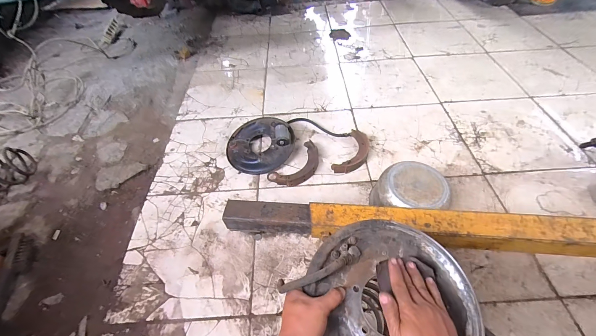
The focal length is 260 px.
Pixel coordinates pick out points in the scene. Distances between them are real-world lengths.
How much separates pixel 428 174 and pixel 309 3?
1694mm

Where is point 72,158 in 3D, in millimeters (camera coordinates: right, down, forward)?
(-884, -39, 1031)

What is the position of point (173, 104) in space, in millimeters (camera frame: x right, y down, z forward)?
(-593, -301, 1252)

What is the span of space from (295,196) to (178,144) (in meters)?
0.555

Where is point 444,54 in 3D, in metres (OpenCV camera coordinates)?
(0.784, -0.610, 1.412)

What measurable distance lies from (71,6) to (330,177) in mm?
2509

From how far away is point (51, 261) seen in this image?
78.8 centimetres

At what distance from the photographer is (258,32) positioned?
5.422ft

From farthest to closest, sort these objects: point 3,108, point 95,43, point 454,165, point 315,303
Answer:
point 95,43, point 3,108, point 454,165, point 315,303

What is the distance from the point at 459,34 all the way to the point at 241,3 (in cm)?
141.0

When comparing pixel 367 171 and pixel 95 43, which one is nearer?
pixel 367 171

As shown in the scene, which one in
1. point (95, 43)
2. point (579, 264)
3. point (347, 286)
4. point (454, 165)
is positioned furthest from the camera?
point (95, 43)

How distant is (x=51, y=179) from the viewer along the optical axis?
38.72 inches

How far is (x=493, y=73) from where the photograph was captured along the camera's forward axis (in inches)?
51.17

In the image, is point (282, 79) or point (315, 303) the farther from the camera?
point (282, 79)

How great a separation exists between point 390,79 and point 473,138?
0.481m

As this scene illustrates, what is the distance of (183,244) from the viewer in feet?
2.719

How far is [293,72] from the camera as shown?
1.371 metres

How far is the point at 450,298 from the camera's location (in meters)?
0.430

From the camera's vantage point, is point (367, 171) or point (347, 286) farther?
point (367, 171)

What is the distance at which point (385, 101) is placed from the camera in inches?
47.36

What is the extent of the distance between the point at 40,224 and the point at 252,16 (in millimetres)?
1647

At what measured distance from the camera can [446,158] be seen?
3.240 ft
